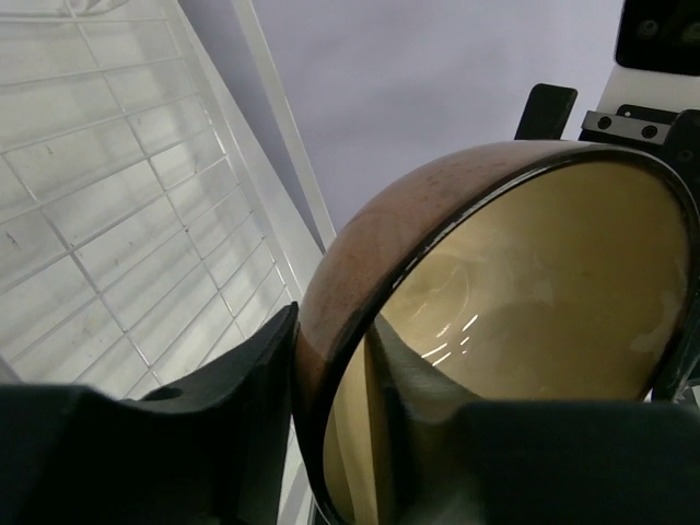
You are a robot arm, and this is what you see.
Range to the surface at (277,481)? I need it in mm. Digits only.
104
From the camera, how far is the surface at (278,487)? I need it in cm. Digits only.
10.7
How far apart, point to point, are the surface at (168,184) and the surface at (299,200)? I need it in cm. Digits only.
23.4
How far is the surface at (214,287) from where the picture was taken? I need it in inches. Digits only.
14.9
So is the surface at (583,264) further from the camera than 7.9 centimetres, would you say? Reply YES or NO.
YES
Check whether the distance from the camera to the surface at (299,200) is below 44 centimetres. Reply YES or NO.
NO
